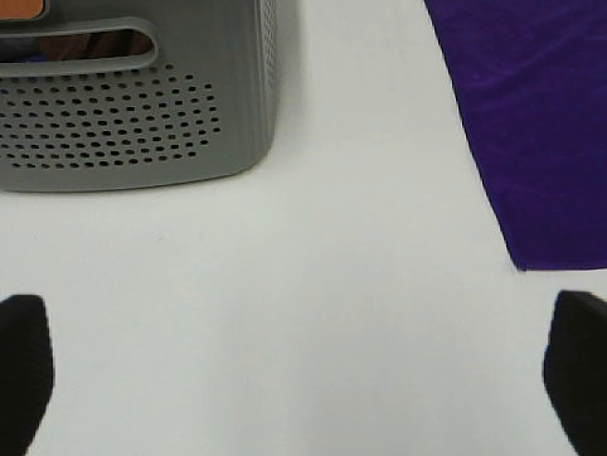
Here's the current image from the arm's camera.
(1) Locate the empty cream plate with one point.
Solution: I'd need a view that shows the empty cream plate, and this one doesn't.
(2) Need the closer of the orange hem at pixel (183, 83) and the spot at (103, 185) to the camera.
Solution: I can't tell, because I don't see any orange hem.
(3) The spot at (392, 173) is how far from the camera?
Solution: 46.8 cm
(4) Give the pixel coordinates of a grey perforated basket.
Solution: (115, 114)
